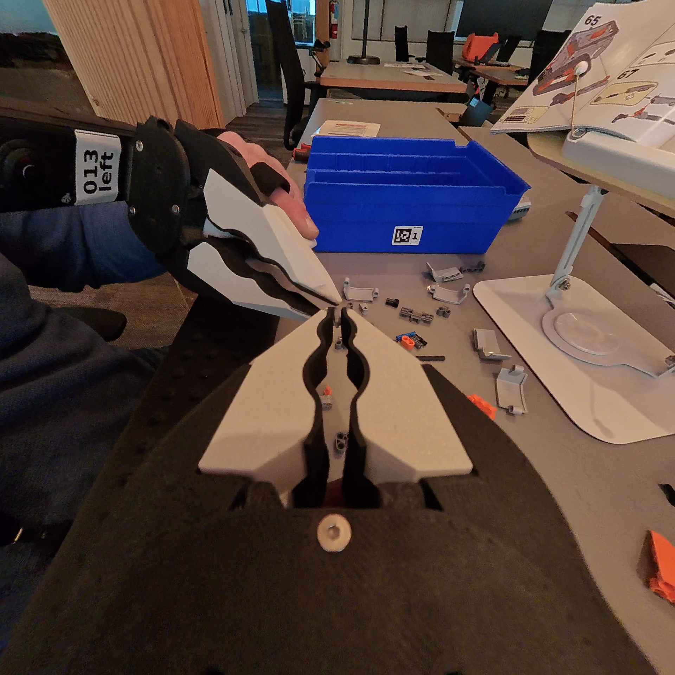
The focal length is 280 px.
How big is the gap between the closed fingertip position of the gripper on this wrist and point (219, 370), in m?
0.157

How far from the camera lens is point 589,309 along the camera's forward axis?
1.143 feet

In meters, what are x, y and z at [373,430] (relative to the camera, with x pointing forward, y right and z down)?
(0.072, 0.009, 0.024)

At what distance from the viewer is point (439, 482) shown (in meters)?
0.061

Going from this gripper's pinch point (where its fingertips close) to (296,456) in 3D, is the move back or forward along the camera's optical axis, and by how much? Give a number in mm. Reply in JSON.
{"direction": "back", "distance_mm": 85}

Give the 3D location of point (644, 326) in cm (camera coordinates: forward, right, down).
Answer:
(34.0, 36.9, -1.4)

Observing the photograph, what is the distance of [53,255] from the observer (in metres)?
0.301

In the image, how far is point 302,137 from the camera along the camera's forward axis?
3.121 ft

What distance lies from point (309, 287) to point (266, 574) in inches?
5.05

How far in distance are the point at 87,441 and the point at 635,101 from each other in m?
0.492

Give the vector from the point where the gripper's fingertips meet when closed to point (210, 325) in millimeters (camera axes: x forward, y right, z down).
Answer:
(142, -133, 2)

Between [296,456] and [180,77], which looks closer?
[296,456]

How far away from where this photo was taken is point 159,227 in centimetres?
18.2

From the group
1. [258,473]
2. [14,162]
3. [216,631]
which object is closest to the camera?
[216,631]

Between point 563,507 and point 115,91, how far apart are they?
0.819 meters

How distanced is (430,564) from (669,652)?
0.252 metres

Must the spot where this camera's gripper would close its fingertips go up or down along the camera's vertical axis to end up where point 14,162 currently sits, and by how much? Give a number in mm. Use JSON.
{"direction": "up", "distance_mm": 62}

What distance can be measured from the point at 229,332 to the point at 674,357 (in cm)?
43.6

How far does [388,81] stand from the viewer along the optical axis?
145.9 cm

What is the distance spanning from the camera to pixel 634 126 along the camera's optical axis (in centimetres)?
20.7

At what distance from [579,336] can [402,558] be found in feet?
1.214

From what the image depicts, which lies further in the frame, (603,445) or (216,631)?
(603,445)

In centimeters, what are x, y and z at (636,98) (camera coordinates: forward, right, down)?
(21.1, 22.3, -17.8)

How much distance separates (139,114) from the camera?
1.657 feet

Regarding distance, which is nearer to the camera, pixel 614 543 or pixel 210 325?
pixel 614 543

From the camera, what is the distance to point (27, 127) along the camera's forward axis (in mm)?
122

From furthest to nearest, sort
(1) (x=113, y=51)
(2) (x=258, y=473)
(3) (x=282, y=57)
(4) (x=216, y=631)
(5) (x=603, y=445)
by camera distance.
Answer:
1. (3) (x=282, y=57)
2. (1) (x=113, y=51)
3. (5) (x=603, y=445)
4. (2) (x=258, y=473)
5. (4) (x=216, y=631)
